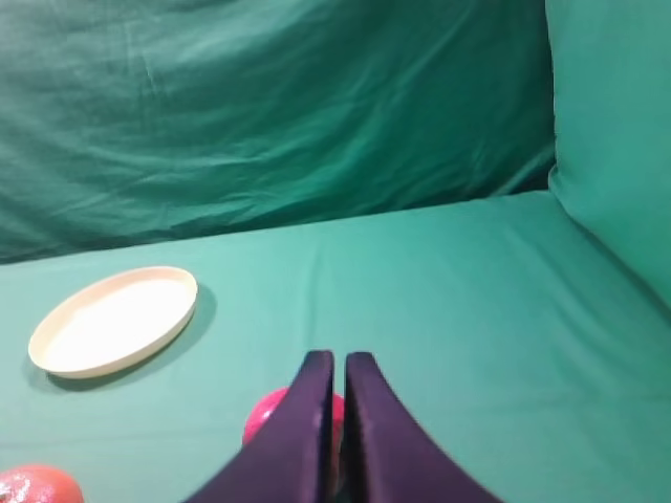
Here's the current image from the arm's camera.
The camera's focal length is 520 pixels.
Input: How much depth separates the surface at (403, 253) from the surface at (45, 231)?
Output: Around 0.214 metres, I think.
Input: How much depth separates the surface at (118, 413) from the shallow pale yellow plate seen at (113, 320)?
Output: Around 0.129 metres, I think.
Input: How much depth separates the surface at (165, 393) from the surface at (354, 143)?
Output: Around 0.212 metres, I think.
